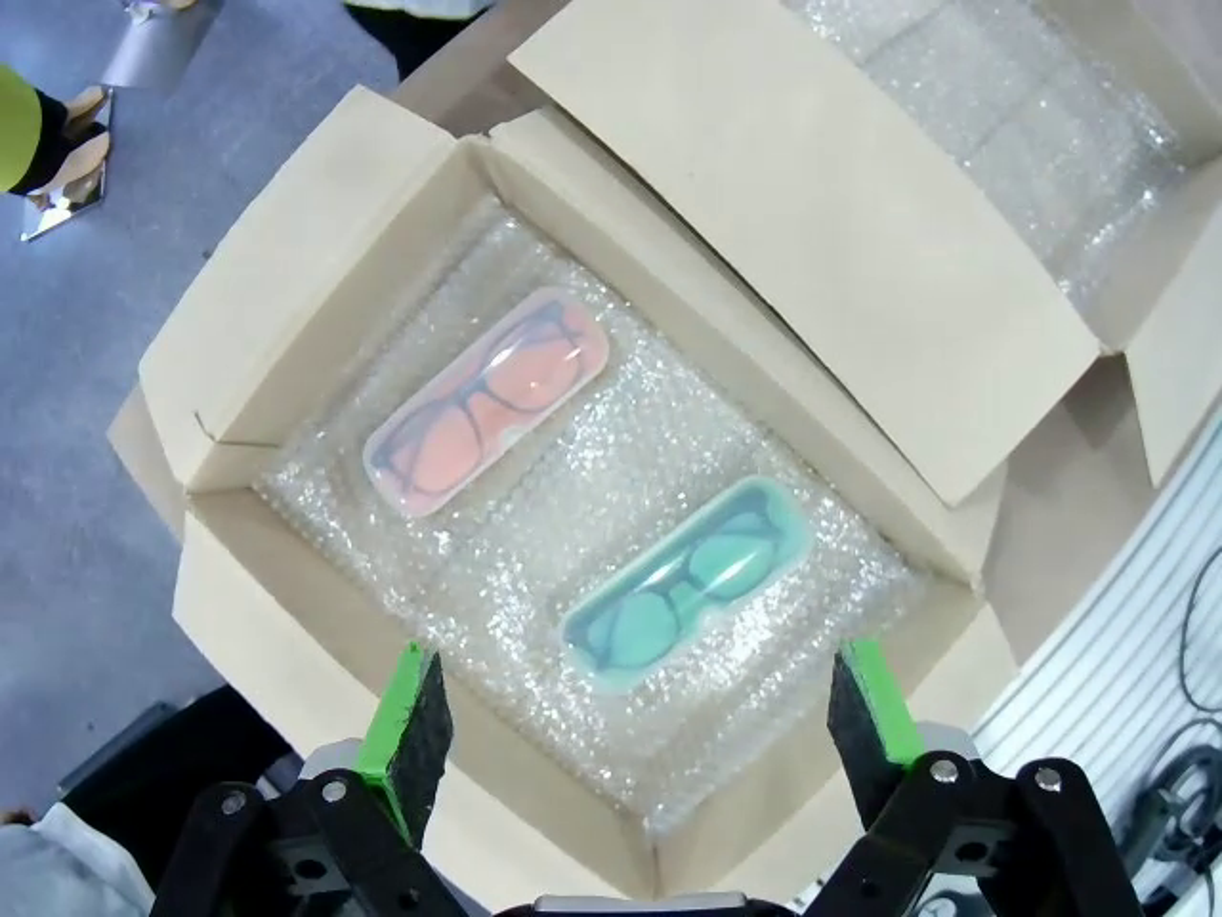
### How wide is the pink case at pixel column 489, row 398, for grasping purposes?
6.4 centimeters

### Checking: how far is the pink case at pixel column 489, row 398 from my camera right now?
42.3 centimeters

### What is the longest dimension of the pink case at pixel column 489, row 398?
17.4 centimeters

